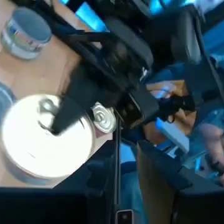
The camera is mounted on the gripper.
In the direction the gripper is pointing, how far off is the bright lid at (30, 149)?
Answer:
about 0.059 m
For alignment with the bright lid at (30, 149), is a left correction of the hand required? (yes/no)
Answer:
yes
